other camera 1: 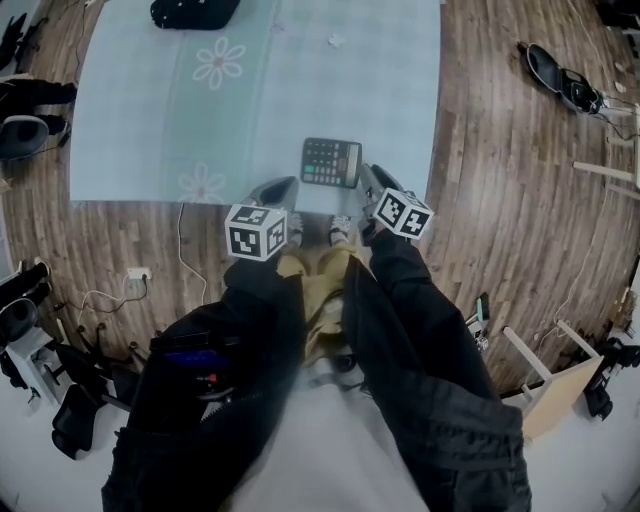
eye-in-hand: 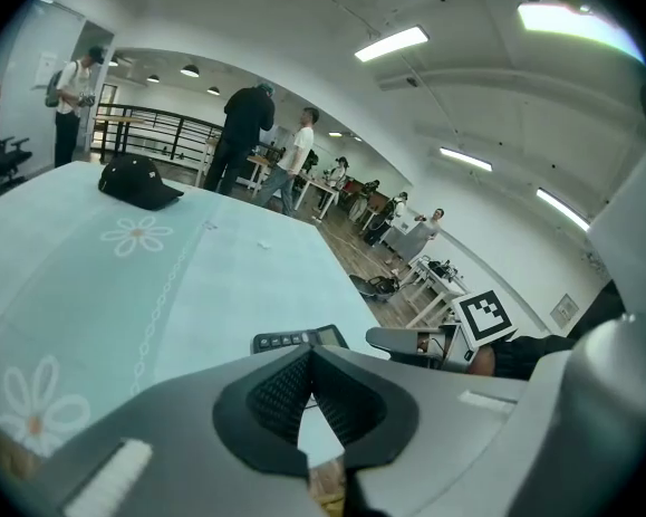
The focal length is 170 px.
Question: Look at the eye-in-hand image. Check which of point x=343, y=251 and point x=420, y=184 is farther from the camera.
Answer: point x=420, y=184

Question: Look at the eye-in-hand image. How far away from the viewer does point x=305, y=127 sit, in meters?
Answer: approx. 1.88 meters

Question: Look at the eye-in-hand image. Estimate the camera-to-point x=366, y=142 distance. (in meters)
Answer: approx. 3.55 meters

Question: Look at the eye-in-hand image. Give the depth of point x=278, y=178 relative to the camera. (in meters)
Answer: approx. 2.10 meters

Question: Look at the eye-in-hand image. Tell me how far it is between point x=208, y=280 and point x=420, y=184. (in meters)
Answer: approx. 5.93 meters

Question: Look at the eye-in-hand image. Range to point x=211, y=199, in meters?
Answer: approx. 0.52 meters

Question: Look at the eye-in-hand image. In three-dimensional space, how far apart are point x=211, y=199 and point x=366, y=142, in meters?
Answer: approx. 4.22 meters

